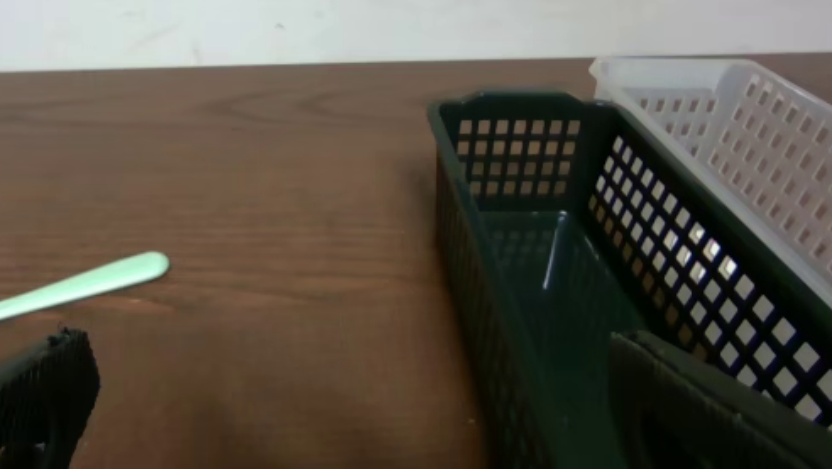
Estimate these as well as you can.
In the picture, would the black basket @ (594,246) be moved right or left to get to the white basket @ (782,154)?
right
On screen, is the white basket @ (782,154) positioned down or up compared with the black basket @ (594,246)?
up
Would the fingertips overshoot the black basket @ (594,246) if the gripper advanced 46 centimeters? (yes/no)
yes
